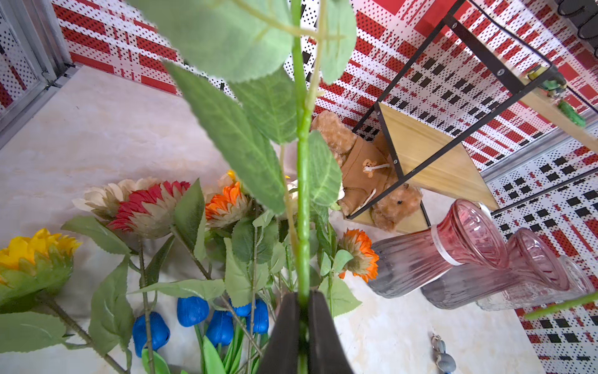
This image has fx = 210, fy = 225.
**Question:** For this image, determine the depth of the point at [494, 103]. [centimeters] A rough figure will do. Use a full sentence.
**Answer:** Looking through the camera, the point at [494, 103] is about 56 cm away.

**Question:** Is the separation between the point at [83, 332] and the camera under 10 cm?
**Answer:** nope

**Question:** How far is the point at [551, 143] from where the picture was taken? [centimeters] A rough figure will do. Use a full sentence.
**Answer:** Judging by eye, the point at [551, 143] is 62 cm from the camera.

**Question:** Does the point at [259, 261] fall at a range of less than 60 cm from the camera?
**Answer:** yep

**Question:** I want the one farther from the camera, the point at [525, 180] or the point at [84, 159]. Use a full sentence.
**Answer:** In this photo, of the point at [525, 180] and the point at [84, 159], the more distant one is the point at [525, 180].

